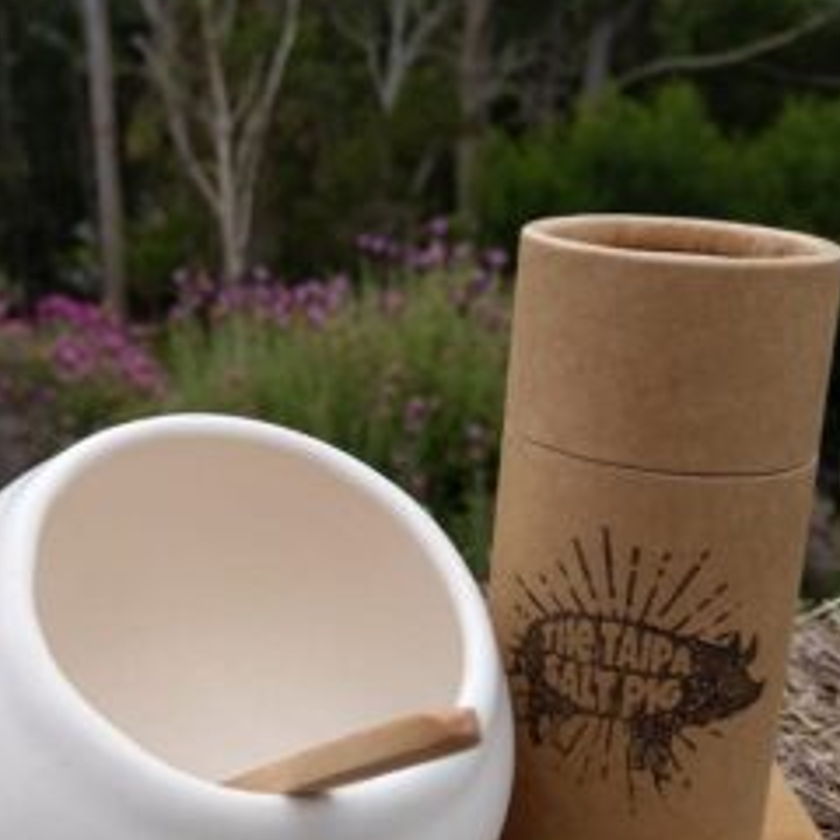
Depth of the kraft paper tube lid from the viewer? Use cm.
37.0 cm
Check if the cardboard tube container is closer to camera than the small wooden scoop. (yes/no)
No
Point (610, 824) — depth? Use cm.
40.1 cm
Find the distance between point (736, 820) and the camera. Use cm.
40.3 cm
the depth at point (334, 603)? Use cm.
44.2 cm
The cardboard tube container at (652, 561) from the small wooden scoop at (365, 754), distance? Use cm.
9.2 cm
